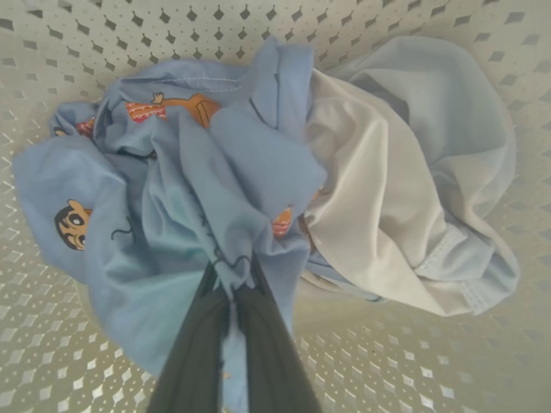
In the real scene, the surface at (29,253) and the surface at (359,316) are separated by 22 cm, point to point.
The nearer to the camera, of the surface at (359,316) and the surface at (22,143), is the surface at (22,143).
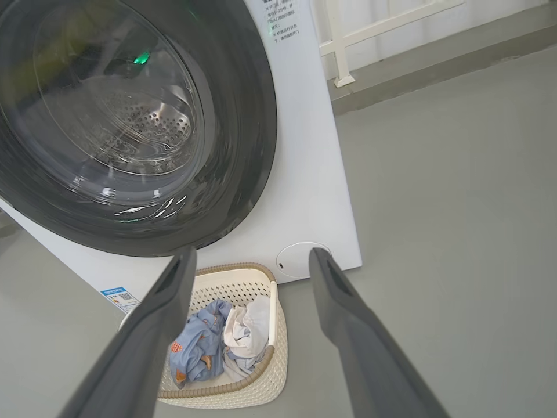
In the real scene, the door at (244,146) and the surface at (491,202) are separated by 55 cm, point to point.
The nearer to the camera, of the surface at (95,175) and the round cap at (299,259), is the surface at (95,175).
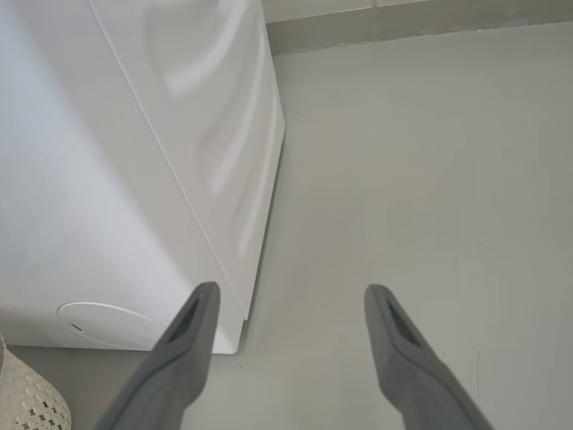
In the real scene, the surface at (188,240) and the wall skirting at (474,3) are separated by 79 cm, point to point.
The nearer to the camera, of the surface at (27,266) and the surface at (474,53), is the surface at (27,266).
